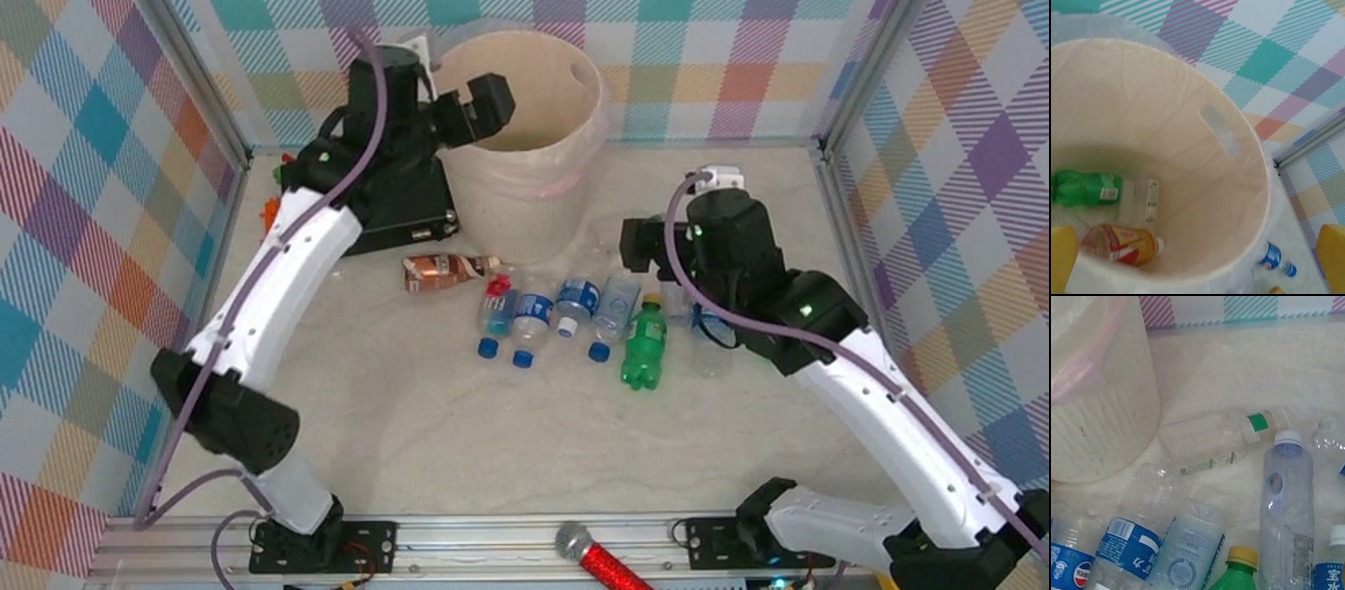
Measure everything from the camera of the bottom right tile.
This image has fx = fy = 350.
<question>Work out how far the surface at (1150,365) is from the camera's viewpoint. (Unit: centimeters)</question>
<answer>43.0 cm or so.</answer>
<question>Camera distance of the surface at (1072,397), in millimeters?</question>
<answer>Somewhere near 305 mm.</answer>
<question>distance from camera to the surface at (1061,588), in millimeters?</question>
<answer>About 351 mm.</answer>
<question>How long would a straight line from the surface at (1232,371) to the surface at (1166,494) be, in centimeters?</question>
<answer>About 24.2 cm.</answer>
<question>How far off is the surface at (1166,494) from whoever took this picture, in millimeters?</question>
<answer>Its depth is about 390 mm.</answer>
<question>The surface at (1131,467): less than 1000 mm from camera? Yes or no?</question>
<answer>Yes</answer>
